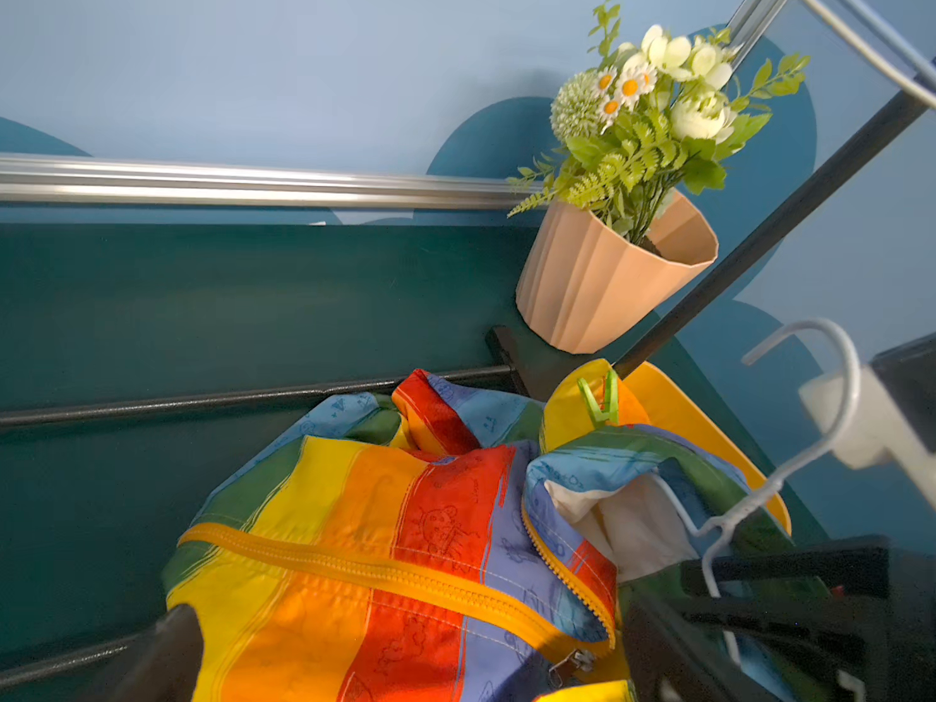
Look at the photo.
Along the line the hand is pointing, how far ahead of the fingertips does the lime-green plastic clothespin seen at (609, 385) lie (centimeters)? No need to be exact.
About 24 centimeters
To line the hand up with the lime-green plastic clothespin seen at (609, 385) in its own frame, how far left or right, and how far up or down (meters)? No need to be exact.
0.17 meters to the right / 0.09 meters down
